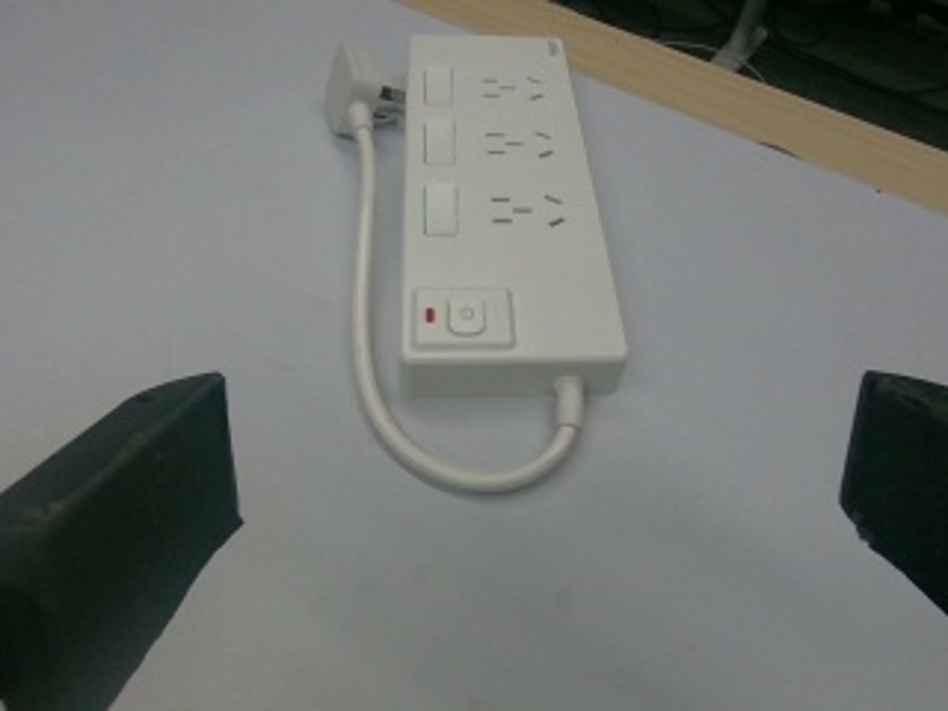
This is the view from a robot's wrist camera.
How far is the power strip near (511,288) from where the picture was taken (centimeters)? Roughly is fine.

~25 cm

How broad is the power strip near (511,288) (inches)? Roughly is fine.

~3 in

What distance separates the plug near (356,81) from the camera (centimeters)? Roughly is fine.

~31 cm

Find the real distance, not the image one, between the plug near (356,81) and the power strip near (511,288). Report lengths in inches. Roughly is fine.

~5 in

